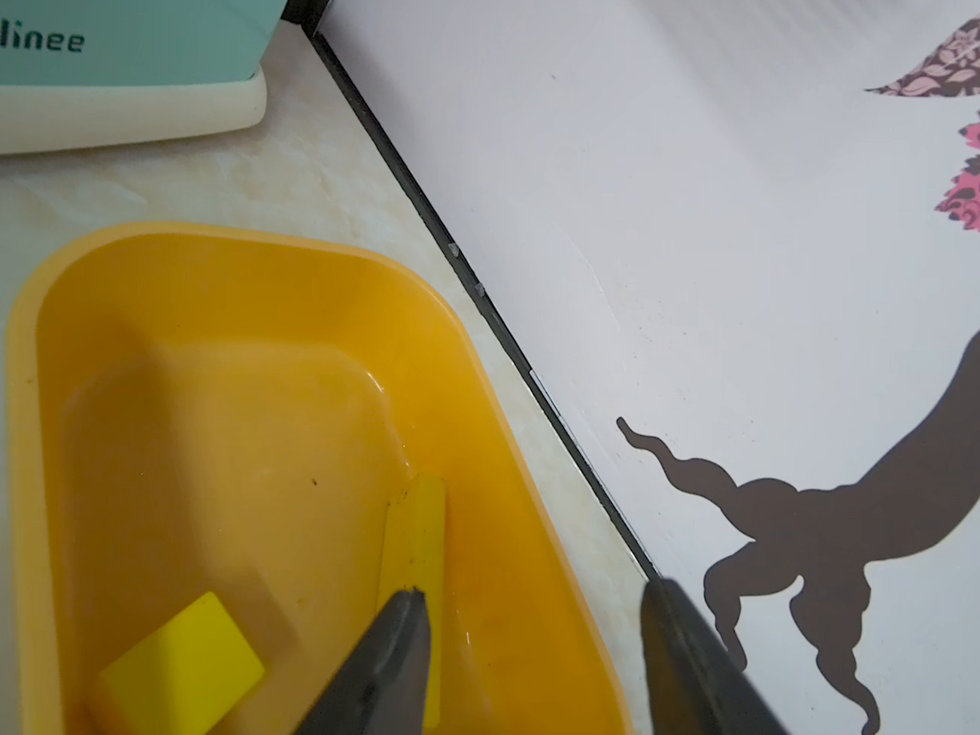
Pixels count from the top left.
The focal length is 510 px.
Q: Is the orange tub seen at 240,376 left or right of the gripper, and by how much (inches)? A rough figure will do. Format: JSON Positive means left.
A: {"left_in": 5}
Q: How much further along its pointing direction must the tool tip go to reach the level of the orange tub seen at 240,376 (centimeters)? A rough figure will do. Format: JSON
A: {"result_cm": 13}
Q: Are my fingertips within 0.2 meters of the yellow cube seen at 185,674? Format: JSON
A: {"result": true}
